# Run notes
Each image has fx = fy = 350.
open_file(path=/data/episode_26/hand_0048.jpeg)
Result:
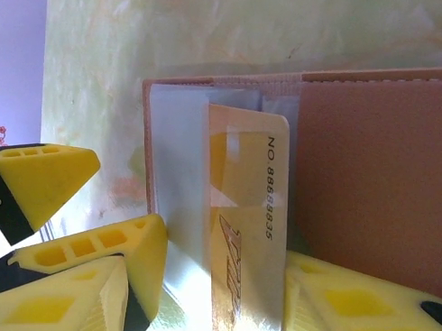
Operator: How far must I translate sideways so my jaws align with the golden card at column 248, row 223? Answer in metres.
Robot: 0.013 to the right
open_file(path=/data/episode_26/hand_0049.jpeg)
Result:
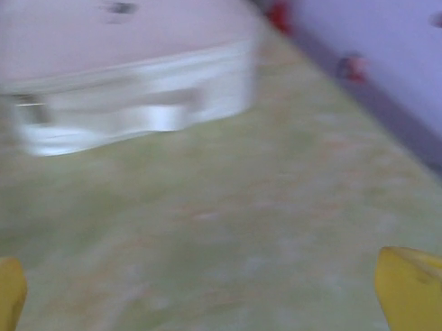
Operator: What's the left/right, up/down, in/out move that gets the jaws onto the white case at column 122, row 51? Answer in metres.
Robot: 0.063 to the left, 0.008 up, 0.241 forward
